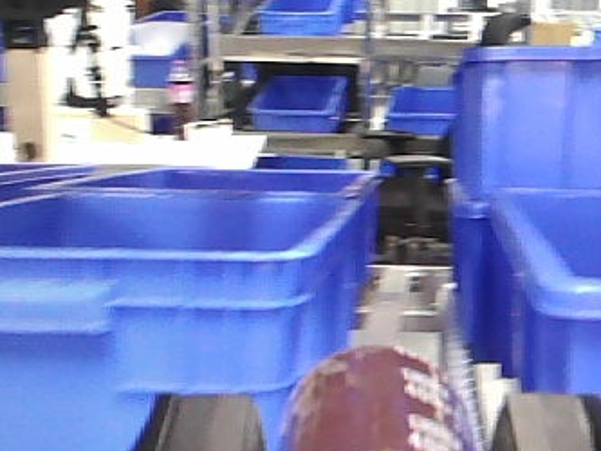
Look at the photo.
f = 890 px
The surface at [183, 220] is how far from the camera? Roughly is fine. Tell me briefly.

I'd estimate 0.89 m.

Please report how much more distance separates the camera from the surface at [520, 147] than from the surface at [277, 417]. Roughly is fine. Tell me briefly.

Around 0.34 m, I think.

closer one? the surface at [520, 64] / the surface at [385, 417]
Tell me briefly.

Should be the surface at [385, 417].

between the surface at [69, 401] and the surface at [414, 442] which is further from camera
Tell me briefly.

I'd go with the surface at [69, 401].

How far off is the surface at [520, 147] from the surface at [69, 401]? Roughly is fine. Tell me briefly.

I'd say 0.52 m.

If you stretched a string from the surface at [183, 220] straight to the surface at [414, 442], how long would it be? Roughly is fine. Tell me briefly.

Around 0.79 m.

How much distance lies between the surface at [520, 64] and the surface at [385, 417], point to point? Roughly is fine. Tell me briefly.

About 0.76 m apart.

